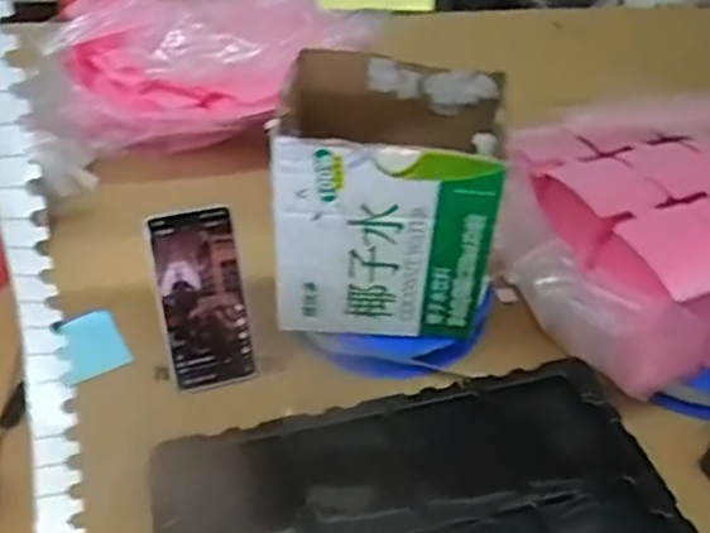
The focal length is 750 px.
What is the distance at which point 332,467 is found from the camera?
22.90 inches

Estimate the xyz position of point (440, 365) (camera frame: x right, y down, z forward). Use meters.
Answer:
(0.082, 0.095, 0.719)

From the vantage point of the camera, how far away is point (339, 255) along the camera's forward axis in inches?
25.07

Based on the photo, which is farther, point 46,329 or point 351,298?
point 351,298

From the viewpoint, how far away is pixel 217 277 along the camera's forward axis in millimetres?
669

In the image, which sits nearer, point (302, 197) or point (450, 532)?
point (450, 532)

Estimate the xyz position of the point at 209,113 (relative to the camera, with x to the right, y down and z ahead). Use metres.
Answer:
(-0.176, -0.185, 0.908)

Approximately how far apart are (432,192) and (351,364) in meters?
0.220

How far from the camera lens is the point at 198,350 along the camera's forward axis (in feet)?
2.235

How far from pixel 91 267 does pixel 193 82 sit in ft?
0.958

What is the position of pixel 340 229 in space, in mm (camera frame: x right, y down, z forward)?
(-12, -31, 620)

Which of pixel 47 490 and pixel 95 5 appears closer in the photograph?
pixel 47 490

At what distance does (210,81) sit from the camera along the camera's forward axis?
96.1cm

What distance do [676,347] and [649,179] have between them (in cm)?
17.0

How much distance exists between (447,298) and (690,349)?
22.2cm

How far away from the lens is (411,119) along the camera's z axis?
68.6 cm

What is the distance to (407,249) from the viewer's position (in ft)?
2.073

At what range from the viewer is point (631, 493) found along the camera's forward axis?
573 mm

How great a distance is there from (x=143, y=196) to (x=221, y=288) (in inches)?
9.09

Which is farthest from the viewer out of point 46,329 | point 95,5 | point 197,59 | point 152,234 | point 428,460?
point 95,5

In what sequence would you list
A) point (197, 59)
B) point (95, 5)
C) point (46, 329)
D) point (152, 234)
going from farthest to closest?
point (95, 5), point (197, 59), point (152, 234), point (46, 329)

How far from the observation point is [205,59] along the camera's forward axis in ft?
3.140

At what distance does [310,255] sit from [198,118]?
0.347 metres
